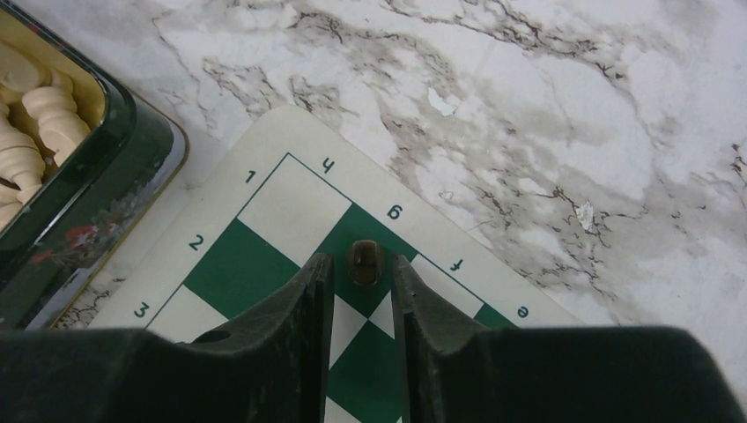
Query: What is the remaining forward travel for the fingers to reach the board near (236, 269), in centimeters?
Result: I'd say 0.9cm.
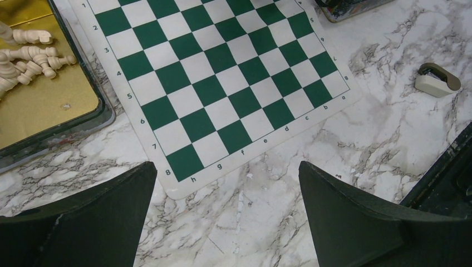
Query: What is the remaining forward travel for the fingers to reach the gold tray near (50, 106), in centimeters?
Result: I'd say 13.7cm.
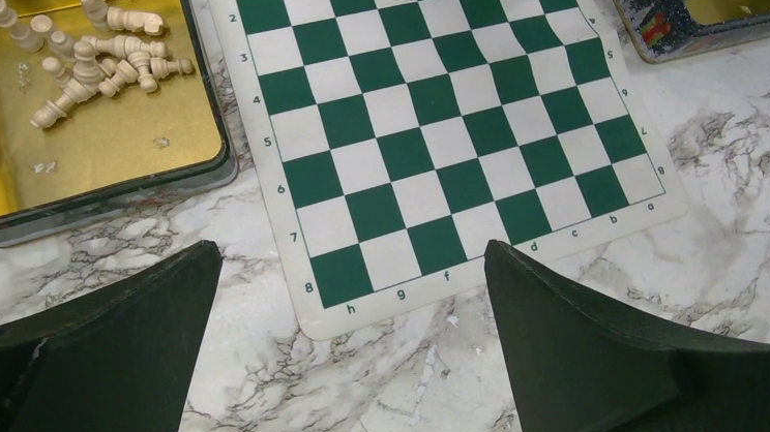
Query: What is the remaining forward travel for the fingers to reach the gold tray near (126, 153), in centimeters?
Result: I'd say 14.7cm.
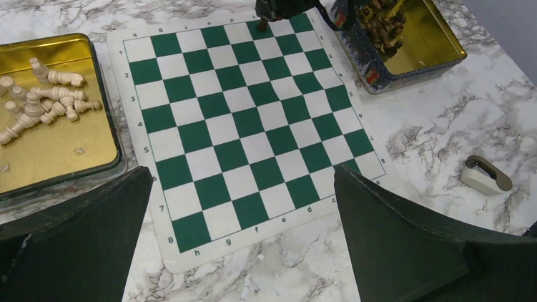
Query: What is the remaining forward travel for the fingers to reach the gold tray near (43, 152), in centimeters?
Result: I'd say 13.1cm.
